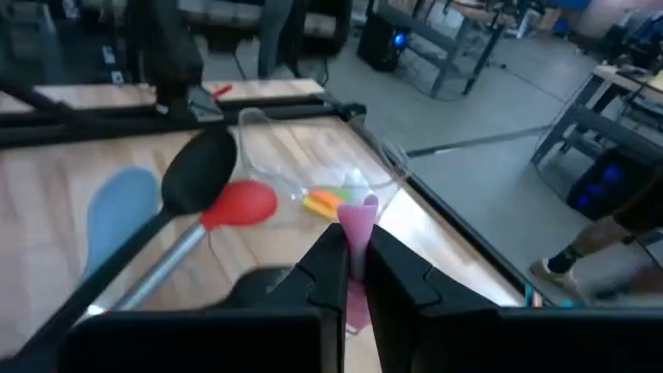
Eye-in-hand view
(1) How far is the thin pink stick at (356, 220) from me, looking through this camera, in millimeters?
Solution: 101 millimeters
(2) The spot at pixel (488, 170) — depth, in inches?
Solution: 103 inches
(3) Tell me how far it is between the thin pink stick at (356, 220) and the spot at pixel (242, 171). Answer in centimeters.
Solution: 50 centimeters
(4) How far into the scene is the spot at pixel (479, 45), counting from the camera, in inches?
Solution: 137 inches
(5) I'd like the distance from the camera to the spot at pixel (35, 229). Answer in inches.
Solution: 16 inches
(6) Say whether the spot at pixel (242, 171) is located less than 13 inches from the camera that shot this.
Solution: nope
